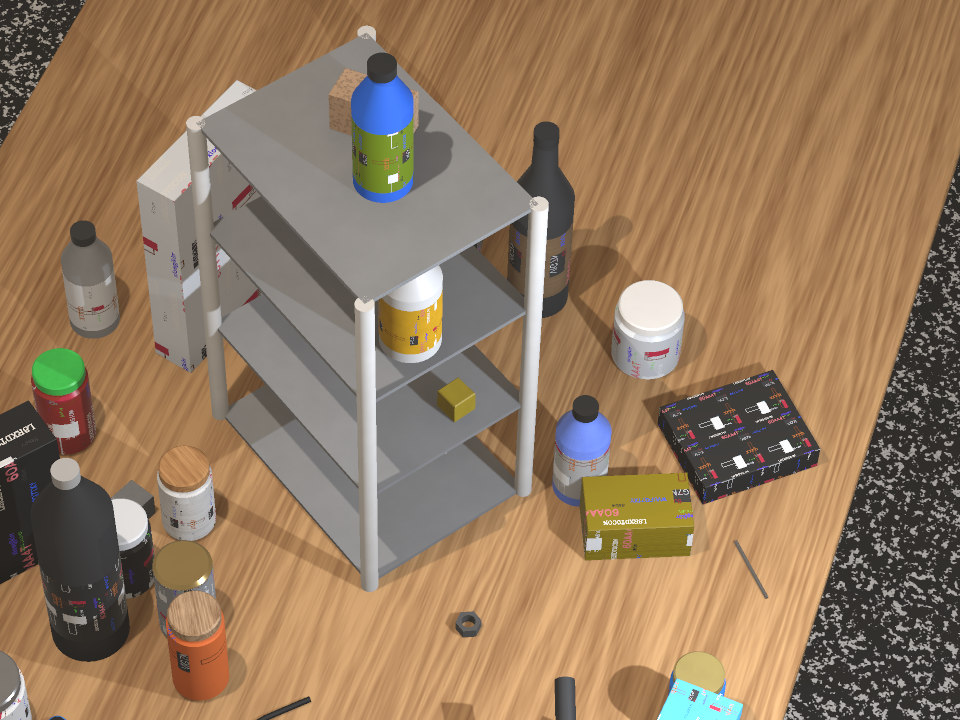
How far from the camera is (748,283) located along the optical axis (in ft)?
11.772

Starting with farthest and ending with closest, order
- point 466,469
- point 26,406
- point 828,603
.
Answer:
point 828,603
point 466,469
point 26,406

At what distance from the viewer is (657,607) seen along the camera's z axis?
329.7cm

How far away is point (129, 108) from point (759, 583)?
106.0 cm

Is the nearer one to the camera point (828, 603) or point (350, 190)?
point (350, 190)

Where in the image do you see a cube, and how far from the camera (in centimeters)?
(456,399), 321.3 centimeters

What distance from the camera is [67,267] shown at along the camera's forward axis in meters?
3.424

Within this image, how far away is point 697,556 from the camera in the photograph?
3.340 m

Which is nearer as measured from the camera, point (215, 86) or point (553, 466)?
point (553, 466)

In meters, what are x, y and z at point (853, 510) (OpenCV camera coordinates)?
(0.547, 0.220, 4.232)

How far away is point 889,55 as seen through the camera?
3829mm

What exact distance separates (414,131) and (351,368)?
259mm

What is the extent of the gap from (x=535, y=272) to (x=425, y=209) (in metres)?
0.153

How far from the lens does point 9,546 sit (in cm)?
325.4

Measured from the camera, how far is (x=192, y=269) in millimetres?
3354

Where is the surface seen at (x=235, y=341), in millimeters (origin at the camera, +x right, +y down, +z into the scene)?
(-279, -21, 3295)

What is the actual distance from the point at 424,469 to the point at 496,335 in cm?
22.3

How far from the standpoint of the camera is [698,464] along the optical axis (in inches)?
132.88
